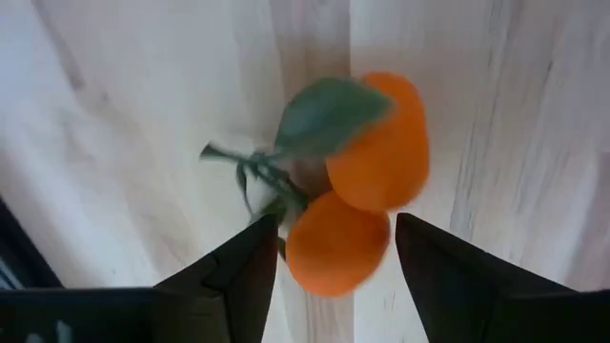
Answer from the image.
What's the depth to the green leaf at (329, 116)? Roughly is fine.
~10 cm
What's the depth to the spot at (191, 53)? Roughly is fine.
~13 cm
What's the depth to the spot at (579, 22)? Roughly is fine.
~10 cm
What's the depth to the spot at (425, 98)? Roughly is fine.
~12 cm
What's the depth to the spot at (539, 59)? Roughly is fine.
~10 cm
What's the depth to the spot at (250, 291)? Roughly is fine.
~7 cm
